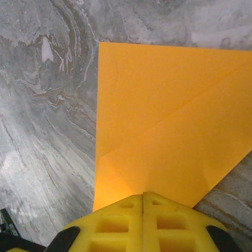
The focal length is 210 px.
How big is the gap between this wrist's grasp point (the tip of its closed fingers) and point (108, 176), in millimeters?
31

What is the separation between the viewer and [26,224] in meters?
0.33

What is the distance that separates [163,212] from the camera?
0.233ft

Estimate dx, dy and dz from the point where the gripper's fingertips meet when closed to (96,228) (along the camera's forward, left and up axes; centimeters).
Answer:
(-2.7, 1.7, 0.3)

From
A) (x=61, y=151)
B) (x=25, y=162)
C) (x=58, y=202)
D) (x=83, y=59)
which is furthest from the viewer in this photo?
(x=25, y=162)

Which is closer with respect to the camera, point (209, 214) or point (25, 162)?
point (209, 214)

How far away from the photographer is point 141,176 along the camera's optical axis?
9.4 centimetres

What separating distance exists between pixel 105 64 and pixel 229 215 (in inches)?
3.24

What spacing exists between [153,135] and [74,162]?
0.08 m

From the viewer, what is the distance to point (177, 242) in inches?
2.27

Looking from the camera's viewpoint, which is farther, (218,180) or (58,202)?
(58,202)

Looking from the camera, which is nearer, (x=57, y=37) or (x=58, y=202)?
(x=57, y=37)

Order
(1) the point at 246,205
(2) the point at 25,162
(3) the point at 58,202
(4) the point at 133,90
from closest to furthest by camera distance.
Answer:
(1) the point at 246,205 → (4) the point at 133,90 → (3) the point at 58,202 → (2) the point at 25,162

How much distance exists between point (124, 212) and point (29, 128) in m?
0.18

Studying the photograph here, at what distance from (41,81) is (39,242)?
0.23 meters

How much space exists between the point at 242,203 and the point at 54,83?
138mm

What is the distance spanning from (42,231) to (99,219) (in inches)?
9.15

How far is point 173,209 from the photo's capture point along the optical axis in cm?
7.3

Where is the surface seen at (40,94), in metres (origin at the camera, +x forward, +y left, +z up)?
(0.178, 0.072, 0.027)

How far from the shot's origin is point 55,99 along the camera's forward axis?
0.515ft

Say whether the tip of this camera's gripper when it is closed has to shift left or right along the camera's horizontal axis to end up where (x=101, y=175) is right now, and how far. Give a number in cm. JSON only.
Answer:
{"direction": "left", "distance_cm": 2.2}

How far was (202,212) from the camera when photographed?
0.07 m

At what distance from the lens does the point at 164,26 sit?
0.07 metres

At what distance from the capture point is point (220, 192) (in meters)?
0.07

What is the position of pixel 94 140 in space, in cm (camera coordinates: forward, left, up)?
(12.3, 1.8, -0.9)

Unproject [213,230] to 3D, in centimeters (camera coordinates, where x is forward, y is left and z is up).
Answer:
(5.8, -2.6, -3.1)

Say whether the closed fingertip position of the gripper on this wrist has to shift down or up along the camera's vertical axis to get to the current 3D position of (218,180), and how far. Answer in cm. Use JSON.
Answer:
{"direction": "up", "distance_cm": 1.8}
